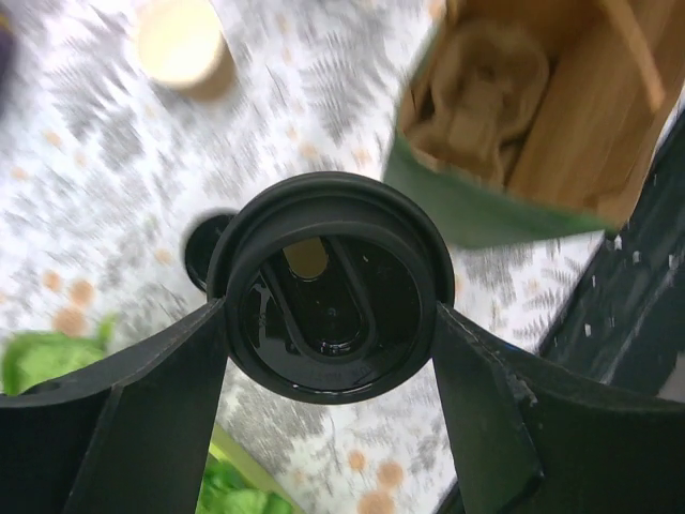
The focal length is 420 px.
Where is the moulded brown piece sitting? It is inside the open box with the green outer side.
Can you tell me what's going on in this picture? A gripper with two dark fingers is holding a glossy round black object above a surface with a fern and orange spot pattern. Around it are an open box, a pale round item and some leafy green things, with the background slightly blurred.
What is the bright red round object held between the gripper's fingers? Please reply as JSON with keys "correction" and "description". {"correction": "The held object is black, not red", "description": "a shiny, round black piece with a raised rim"}
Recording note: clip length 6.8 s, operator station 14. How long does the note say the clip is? 6.8 seconds
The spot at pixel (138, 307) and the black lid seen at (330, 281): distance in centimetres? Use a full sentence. As the crow flies, the spot at pixel (138, 307) to the black lid seen at (330, 281) is 40.2 cm.
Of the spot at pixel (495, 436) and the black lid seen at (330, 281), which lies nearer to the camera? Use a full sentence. Comparing the spot at pixel (495, 436) and the black lid seen at (330, 281), the smaller distance from the camera belongs to the spot at pixel (495, 436).
